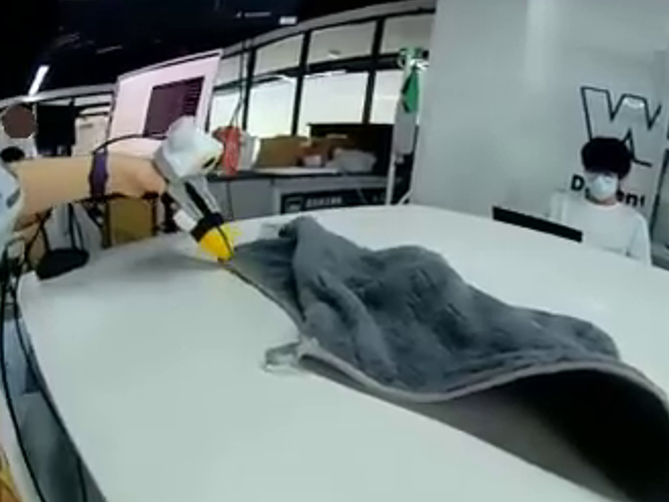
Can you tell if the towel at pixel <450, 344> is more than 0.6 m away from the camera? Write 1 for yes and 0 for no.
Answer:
0
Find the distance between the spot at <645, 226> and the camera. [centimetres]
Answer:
146.9 cm.
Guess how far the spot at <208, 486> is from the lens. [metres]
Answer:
0.206 m.
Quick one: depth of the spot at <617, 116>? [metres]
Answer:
2.176 m.
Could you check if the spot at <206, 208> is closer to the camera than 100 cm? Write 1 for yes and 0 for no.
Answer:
1
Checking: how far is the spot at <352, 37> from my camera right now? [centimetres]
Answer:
418.0 cm.
